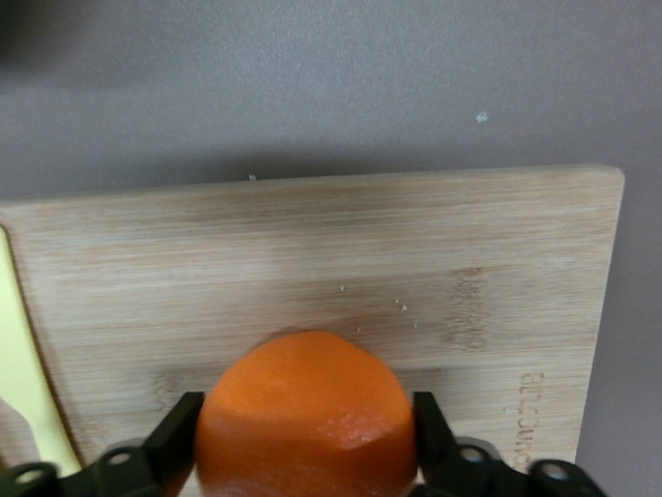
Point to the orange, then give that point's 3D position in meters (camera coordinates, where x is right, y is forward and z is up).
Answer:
(306, 415), at (-0.008, 0.117, -0.048)

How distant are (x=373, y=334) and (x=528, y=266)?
65mm

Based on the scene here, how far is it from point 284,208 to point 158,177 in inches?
2.00

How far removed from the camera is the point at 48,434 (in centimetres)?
16.5

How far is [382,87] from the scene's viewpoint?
144mm

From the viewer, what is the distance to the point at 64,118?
0.143m

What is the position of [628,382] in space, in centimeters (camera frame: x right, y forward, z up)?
(14.0, 18.9, -6.2)

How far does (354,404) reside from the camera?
0.395 ft

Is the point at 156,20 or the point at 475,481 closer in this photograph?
the point at 475,481

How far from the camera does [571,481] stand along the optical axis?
9.4cm

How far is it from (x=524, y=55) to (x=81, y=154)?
165 millimetres

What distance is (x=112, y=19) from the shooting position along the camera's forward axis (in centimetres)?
13.4

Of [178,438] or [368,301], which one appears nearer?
[178,438]

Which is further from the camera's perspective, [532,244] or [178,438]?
[532,244]

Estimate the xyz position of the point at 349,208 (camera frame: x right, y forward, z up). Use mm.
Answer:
(5, 143, 16)

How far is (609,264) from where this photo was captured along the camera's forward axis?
6.66 inches

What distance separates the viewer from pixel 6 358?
154 millimetres
